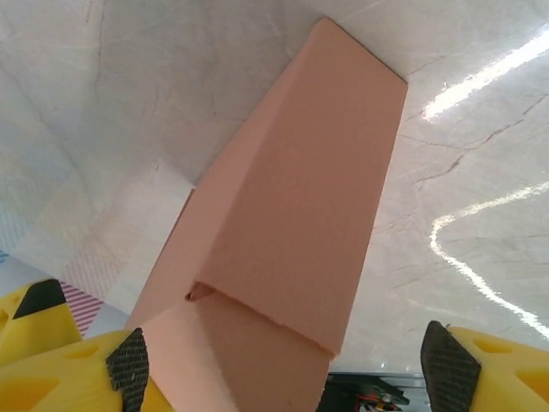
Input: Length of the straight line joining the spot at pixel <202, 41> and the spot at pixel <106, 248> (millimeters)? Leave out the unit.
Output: 332
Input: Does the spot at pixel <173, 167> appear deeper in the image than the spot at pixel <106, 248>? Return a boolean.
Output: false
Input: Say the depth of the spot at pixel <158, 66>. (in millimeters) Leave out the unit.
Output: 186
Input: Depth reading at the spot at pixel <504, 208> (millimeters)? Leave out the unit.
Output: 186
